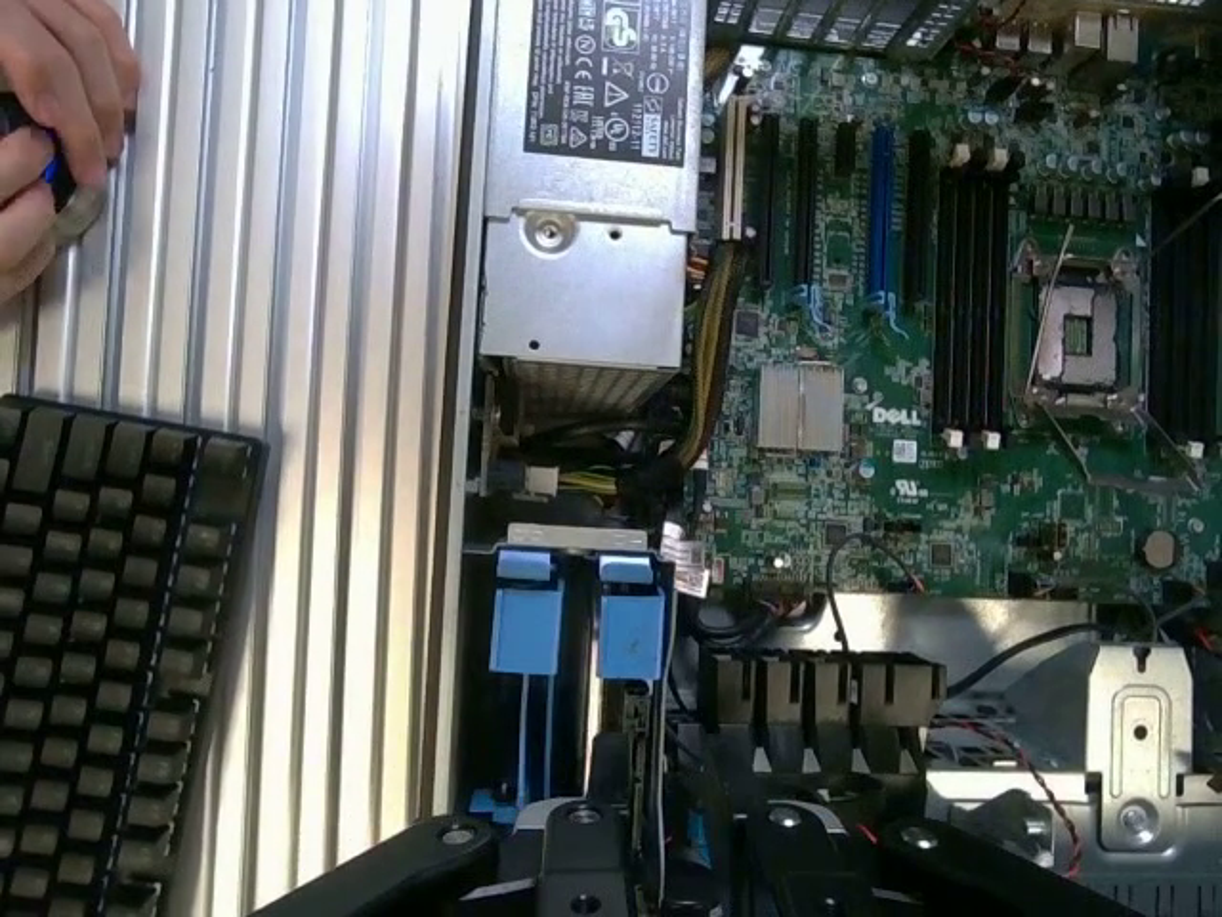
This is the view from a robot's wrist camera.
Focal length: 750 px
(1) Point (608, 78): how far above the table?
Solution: approx. 15.7 centimetres
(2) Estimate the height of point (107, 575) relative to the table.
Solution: approx. 4.2 centimetres
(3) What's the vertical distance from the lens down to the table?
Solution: approx. 38.7 centimetres
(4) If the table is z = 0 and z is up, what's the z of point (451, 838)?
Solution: approx. 29.5 centimetres
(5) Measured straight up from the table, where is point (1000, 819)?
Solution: approx. 12.5 centimetres
